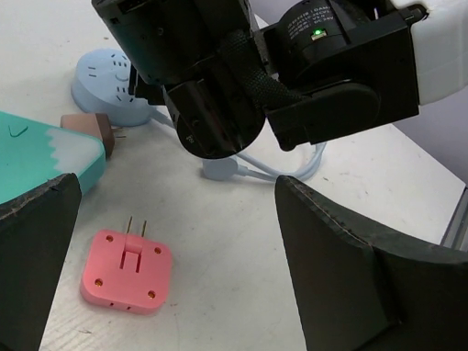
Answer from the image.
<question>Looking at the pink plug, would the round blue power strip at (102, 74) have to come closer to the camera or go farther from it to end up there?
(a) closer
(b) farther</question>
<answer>(a)</answer>
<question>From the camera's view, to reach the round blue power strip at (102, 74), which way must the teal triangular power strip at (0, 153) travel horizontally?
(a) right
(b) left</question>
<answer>(a)</answer>
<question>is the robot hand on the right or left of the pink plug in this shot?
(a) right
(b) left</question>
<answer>(a)</answer>
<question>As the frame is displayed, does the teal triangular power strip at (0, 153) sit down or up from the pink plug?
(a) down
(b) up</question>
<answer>(b)</answer>
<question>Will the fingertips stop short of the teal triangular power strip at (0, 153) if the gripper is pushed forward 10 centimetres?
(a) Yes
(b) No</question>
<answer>(b)</answer>
